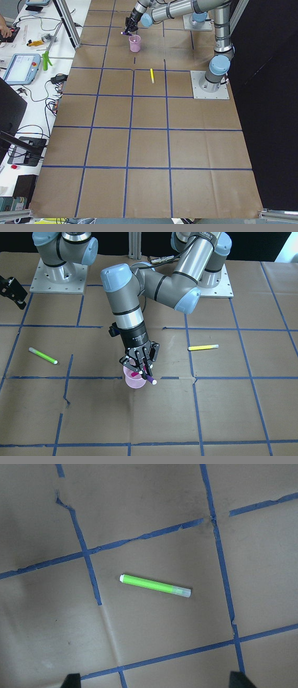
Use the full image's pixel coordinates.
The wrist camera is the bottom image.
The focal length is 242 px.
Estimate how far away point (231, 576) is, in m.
0.450
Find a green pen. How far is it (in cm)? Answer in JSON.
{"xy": [155, 584], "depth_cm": 44.4}
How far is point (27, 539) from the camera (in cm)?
44.1
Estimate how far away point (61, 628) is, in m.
0.474
